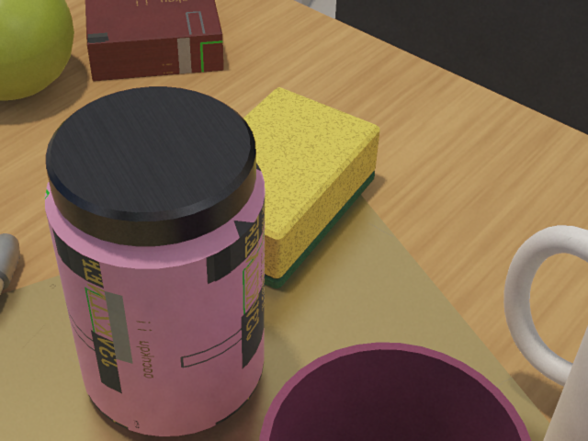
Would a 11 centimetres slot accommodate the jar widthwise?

yes

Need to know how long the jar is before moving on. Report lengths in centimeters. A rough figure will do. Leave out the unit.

13

